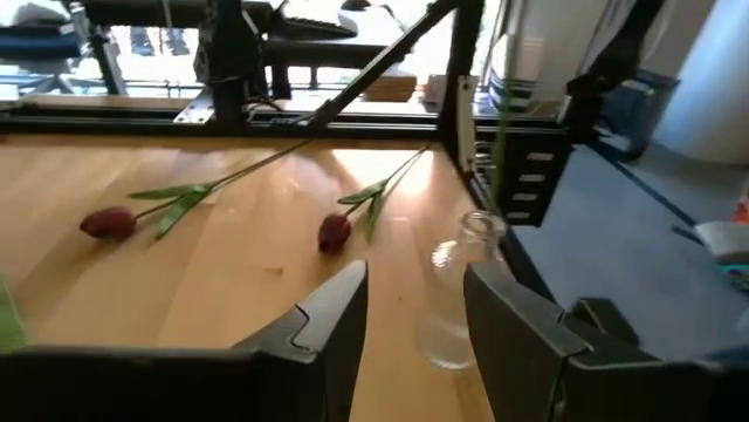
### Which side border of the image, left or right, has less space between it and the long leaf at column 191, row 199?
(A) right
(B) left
(B)

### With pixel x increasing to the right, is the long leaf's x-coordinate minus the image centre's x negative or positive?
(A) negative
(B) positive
(A)

